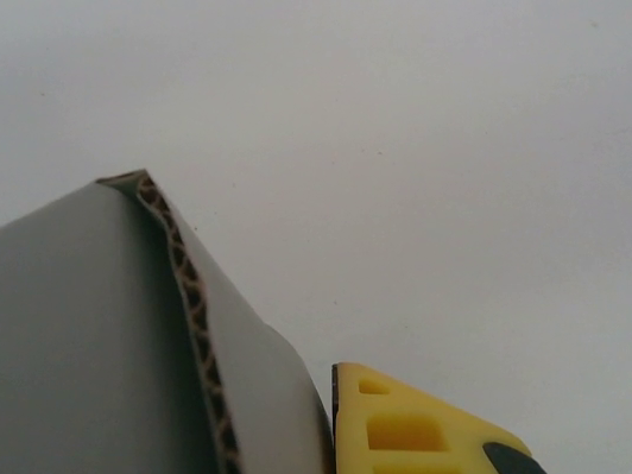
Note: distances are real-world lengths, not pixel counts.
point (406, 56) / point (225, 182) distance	12.4 cm
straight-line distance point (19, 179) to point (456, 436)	22.3 cm
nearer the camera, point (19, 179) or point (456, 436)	Point (456, 436)
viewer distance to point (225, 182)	22.0 cm
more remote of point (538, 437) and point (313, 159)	Point (313, 159)
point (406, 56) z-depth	25.3 cm
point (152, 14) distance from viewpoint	25.1 cm
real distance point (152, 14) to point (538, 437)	28.1 cm
